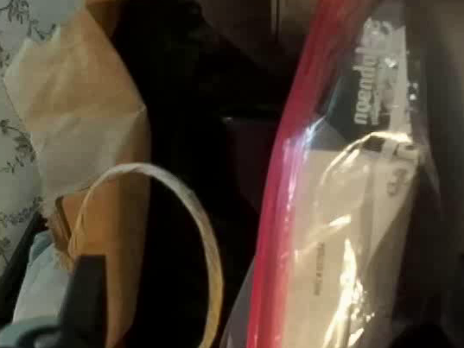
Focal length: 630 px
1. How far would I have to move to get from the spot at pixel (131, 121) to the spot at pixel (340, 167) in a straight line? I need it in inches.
4.1 inches
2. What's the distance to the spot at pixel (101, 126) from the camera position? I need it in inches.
12.1 inches
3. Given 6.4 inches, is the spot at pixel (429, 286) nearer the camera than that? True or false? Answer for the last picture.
false
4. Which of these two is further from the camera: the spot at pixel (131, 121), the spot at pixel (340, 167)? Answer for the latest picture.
the spot at pixel (131, 121)
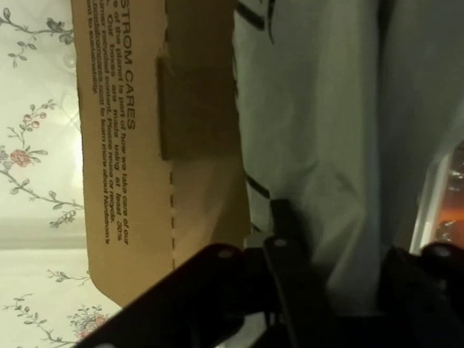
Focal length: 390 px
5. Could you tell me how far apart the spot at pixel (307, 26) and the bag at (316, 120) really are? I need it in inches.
1.2 inches
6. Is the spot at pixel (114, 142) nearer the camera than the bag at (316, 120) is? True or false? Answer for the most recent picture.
false
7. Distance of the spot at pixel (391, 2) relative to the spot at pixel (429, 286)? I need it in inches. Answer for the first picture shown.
5.1 inches
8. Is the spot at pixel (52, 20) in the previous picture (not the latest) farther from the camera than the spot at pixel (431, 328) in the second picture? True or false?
true
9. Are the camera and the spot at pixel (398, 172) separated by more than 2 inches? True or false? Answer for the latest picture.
true
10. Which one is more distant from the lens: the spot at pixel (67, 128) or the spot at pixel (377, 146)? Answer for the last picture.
the spot at pixel (67, 128)
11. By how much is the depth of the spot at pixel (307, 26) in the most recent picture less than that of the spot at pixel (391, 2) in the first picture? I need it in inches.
5.2 inches
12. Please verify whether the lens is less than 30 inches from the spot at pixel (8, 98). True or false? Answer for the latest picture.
true
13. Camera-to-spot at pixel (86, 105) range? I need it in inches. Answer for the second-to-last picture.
12.2 inches
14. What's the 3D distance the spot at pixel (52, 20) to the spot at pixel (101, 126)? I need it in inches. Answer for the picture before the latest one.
9.3 inches
